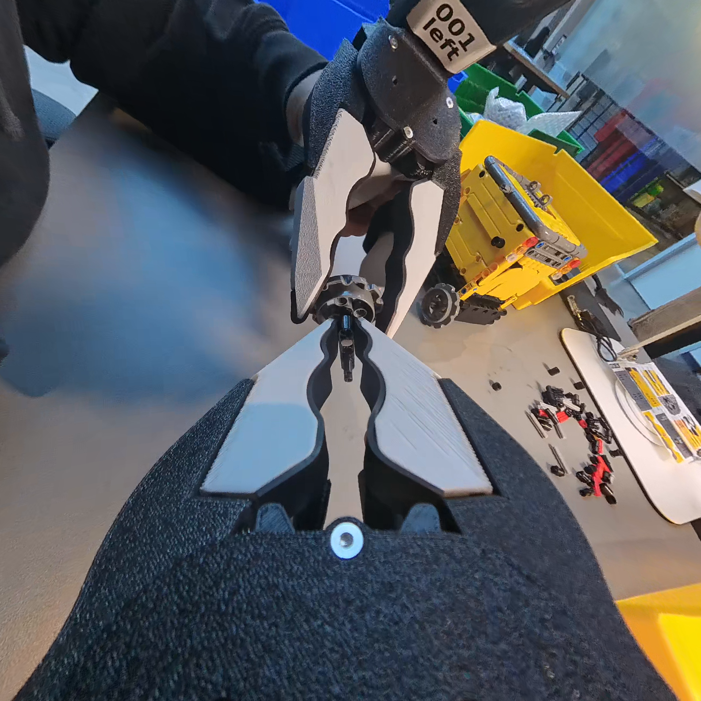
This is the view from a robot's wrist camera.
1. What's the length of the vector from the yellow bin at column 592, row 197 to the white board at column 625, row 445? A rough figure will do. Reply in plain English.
406 millimeters
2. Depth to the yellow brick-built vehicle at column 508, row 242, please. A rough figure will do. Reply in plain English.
226 millimeters or so.
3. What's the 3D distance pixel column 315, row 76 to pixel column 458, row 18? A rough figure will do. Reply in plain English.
Somewhere around 94 millimeters.
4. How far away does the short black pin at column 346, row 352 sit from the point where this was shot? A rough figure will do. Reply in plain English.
It's 140 millimeters away.
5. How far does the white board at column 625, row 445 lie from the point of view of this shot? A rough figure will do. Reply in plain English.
Close to 312 millimeters.
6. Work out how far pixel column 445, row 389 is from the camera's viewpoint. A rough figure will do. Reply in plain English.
91 millimeters or so.
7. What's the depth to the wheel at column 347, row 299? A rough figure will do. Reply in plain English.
Roughly 142 millimeters from the viewpoint.
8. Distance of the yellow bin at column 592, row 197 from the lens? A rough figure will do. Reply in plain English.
About 483 millimeters from the camera.
